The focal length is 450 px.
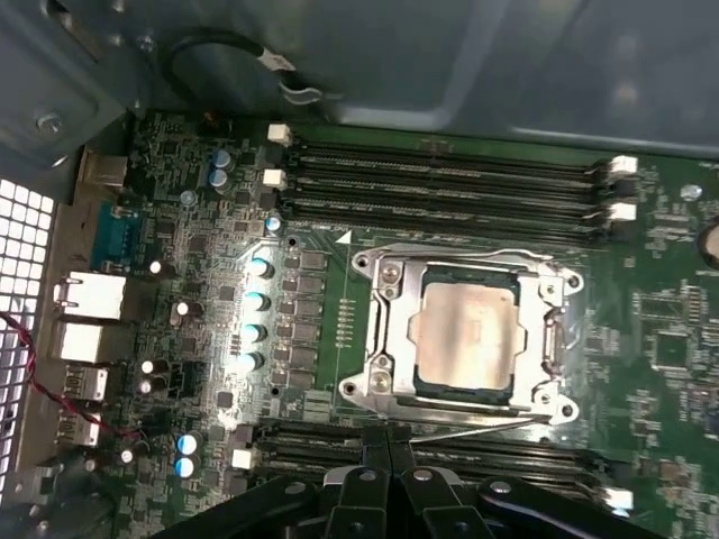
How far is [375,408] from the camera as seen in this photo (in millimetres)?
191

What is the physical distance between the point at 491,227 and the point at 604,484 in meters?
0.114

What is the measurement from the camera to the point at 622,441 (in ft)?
0.623

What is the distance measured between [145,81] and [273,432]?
0.485 ft

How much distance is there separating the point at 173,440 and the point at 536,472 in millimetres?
154

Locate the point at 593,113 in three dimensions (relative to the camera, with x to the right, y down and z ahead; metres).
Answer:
(0.096, -0.065, 0.179)

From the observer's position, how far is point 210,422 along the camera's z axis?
19.2cm

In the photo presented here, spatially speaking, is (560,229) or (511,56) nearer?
(511,56)

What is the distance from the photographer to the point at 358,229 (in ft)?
0.659

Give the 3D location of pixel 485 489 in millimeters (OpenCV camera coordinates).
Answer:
(31, 52, 108)

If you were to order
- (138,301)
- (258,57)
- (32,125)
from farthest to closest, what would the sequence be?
1. (138,301)
2. (258,57)
3. (32,125)

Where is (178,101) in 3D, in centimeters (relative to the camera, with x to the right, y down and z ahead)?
(-8.0, -7.7, 19.8)

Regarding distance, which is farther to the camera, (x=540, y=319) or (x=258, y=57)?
(x=540, y=319)

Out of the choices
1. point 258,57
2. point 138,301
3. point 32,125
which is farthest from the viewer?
point 138,301

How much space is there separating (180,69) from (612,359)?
8.48 inches

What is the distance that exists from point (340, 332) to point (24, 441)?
124 millimetres

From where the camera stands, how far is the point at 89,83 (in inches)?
5.53

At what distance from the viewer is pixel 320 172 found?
202 mm

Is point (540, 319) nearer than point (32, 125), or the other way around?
point (32, 125)

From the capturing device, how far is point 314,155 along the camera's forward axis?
20.1 centimetres

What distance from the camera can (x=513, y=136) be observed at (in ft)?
0.665

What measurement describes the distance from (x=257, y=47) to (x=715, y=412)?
23.9 cm

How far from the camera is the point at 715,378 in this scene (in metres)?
0.192
